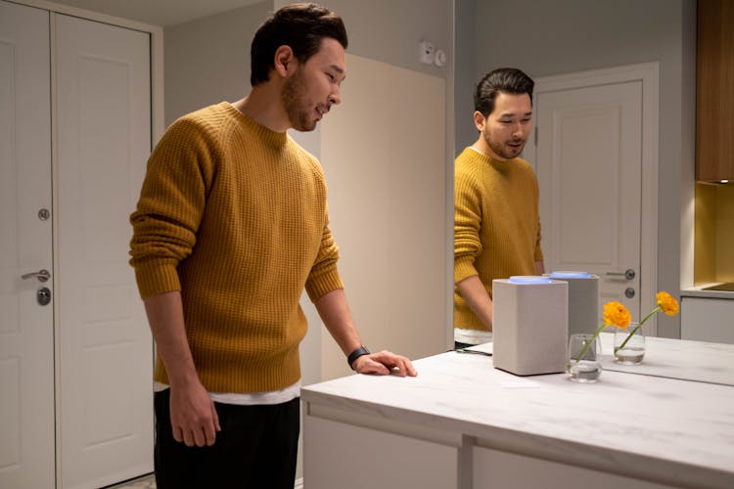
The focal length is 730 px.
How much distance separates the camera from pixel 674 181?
5.22 feet

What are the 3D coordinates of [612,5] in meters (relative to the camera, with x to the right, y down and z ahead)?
(0.58, -0.56, 1.72)

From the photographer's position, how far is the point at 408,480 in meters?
1.28

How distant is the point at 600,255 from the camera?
1.71 meters

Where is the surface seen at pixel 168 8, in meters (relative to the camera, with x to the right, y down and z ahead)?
(-0.81, -0.97, 3.01)

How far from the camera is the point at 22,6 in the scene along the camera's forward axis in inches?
112

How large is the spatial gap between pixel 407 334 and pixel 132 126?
163 cm

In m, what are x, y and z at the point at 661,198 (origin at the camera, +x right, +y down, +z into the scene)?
(0.65, -0.10, 1.62)

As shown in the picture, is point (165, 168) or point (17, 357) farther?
point (17, 357)

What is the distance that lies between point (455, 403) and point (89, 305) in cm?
228

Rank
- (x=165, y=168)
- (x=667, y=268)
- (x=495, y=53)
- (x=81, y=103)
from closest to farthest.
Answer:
1. (x=165, y=168)
2. (x=667, y=268)
3. (x=495, y=53)
4. (x=81, y=103)

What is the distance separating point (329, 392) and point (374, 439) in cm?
13

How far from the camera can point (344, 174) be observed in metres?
2.46

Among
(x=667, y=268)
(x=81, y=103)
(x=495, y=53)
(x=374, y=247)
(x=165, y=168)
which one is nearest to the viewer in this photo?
(x=165, y=168)

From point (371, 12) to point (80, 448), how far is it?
2176mm

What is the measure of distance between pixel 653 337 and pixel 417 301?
0.87m

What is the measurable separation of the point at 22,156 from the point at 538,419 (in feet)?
7.97

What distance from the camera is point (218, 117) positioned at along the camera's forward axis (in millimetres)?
1454

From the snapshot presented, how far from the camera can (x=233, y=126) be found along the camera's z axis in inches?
57.4

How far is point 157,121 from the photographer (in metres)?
3.26

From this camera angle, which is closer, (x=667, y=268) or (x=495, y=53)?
(x=667, y=268)

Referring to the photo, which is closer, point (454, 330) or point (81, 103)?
point (454, 330)

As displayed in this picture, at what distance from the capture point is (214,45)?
9.83 ft
